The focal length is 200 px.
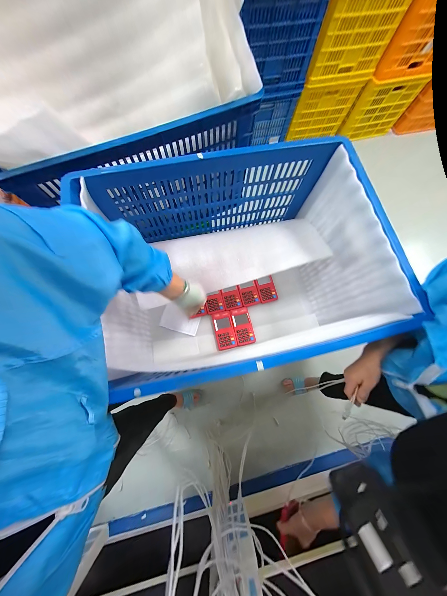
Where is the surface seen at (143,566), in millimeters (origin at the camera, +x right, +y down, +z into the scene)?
(-213, 713, 521)

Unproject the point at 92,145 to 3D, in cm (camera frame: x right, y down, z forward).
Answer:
(-29.7, -34.6, 44.6)

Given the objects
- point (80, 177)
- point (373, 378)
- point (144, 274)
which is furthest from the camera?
point (373, 378)

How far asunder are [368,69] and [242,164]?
164.5 cm

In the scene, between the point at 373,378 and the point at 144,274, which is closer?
the point at 144,274

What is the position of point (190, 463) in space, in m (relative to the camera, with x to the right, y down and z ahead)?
(-0.180, 0.916, 1.085)

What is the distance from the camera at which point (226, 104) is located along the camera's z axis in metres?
0.48

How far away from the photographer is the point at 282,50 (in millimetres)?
1080

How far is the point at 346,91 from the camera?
1369 mm

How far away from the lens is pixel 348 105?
1.47m

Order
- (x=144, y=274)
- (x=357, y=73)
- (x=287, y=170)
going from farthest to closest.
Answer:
(x=357, y=73) > (x=287, y=170) > (x=144, y=274)

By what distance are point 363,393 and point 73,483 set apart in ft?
1.78

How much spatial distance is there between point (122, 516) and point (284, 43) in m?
2.61

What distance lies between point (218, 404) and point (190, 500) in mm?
454

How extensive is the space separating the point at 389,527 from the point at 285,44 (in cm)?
182.2

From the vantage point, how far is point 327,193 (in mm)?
565

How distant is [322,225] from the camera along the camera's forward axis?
2.004 feet

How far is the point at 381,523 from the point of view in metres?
0.17

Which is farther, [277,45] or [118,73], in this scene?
[277,45]

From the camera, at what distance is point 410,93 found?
4.749 feet

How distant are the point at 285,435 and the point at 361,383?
2.733 feet

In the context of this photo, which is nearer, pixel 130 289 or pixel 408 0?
pixel 130 289

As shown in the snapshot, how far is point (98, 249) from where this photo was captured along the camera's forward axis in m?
0.23
